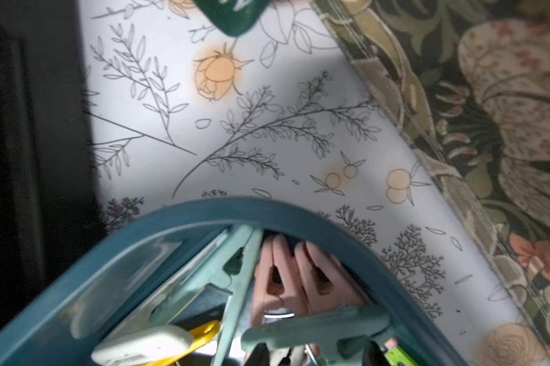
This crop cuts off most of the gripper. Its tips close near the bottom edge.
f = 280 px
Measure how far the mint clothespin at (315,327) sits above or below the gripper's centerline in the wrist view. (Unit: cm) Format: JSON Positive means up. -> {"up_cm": 0.4}
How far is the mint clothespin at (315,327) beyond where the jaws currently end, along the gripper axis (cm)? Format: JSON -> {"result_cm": 0.8}
